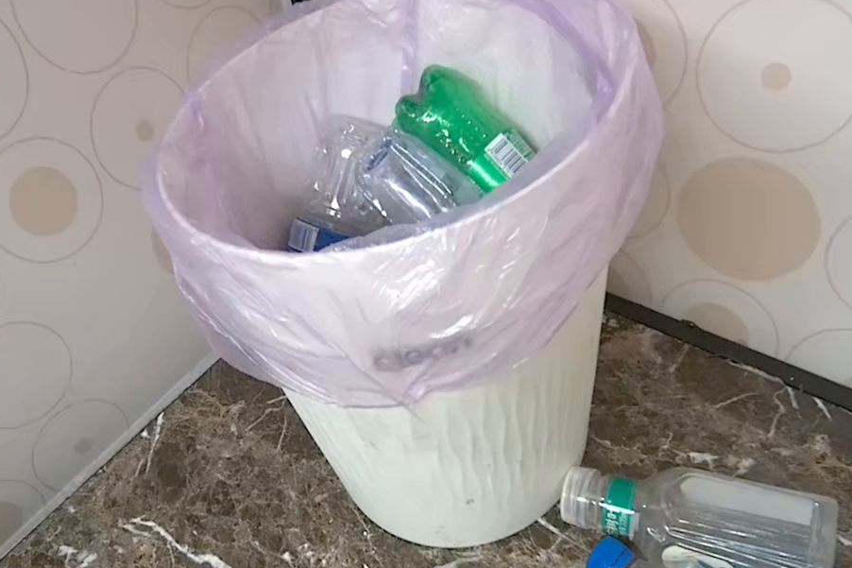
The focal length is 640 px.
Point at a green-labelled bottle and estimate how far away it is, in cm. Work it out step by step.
Pixel: (450, 115)
Endpoints: (446, 157), (486, 100)
Apparent span = √((486 - 446)² + (157 - 100)²) = 70 px
Physical span ≈ 4.9 cm
Distance from the camera = focal length × physical span / apparent span = 640 × 4.9 / 70 = 44.8 cm
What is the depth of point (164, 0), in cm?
57.4
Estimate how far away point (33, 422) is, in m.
0.633
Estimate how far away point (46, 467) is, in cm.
66.1
